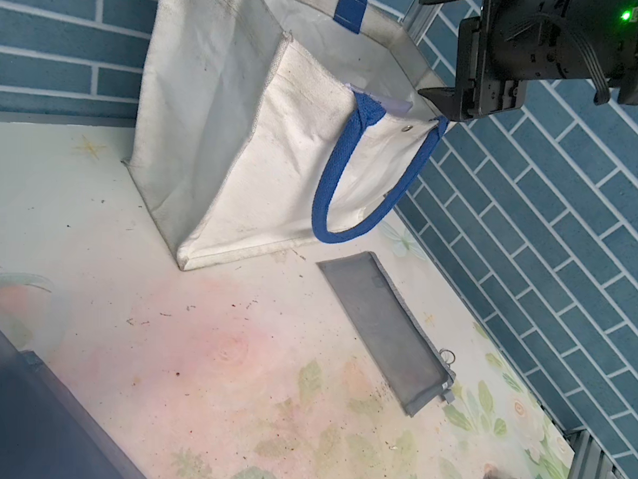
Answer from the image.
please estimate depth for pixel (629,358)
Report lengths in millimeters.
~535 mm
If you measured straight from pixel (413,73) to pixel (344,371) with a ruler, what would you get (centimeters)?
~37 cm
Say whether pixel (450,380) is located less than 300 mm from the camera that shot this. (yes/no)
No
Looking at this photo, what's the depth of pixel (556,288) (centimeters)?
~60 cm
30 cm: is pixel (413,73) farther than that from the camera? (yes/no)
Yes
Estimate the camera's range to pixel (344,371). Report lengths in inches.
~16 in
